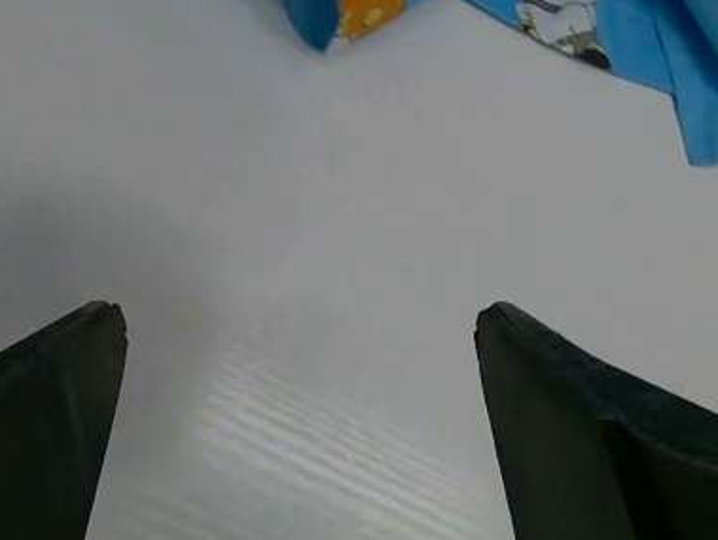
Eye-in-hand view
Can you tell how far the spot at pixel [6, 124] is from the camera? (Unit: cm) 19.7 centimeters
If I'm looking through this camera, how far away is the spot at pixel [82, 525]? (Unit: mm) 136 millimeters
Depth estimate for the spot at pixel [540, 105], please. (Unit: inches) 11.2 inches
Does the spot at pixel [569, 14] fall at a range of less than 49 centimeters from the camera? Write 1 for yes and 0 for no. 1
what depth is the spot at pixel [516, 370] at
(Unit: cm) 13.4 centimeters
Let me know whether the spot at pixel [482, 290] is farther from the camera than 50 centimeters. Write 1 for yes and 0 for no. 0
